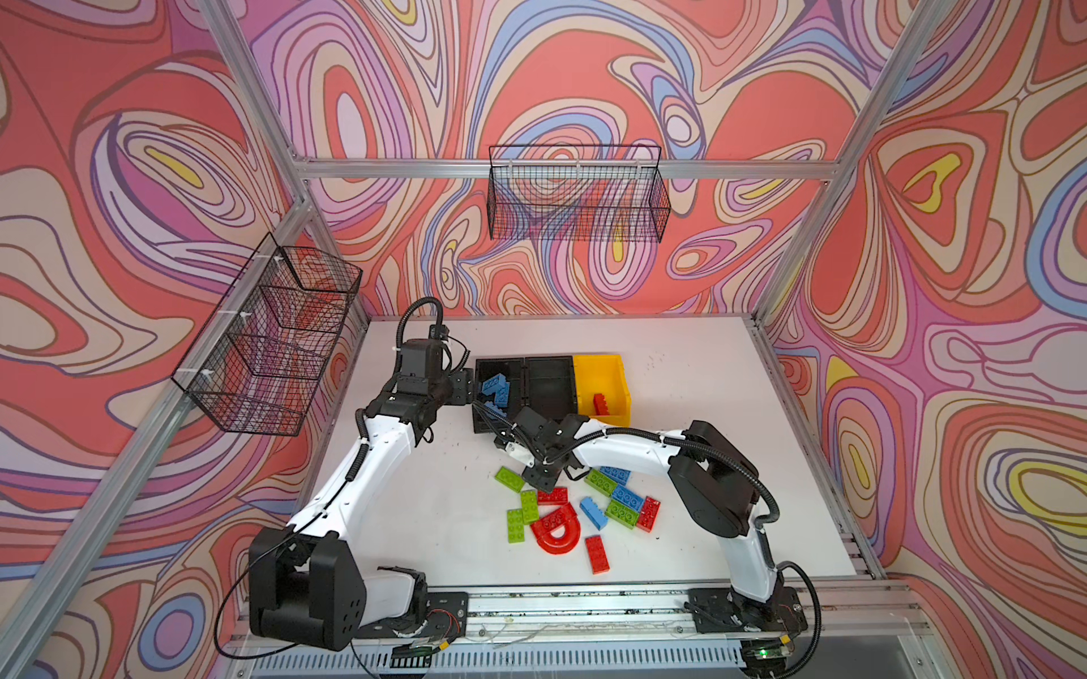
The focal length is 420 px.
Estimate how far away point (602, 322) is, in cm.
128.6
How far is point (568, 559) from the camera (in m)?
0.808
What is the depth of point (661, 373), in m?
1.127
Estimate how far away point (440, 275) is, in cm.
117.6
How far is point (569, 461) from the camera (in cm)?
67.7
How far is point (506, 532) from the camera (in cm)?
84.0
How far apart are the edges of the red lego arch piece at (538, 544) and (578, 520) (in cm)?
9.3
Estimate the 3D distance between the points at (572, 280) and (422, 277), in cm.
42.9
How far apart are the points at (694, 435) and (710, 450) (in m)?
0.047
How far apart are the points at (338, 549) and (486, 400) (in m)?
0.607
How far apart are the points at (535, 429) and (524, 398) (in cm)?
24.0
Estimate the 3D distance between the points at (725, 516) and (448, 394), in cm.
47.0
